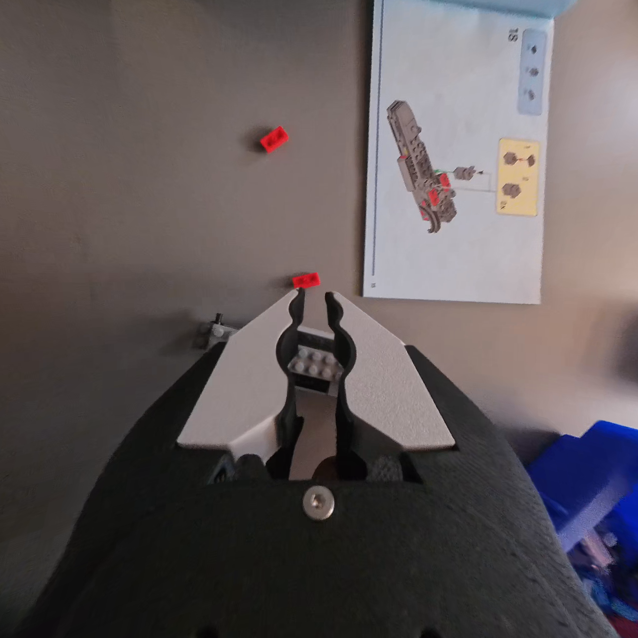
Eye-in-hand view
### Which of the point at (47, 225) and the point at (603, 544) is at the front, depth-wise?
The point at (47, 225) is in front.

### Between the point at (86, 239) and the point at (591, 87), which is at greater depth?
The point at (591, 87) is more distant.

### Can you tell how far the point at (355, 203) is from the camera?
17.4 centimetres.

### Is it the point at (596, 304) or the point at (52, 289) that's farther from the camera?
Looks like the point at (596, 304).

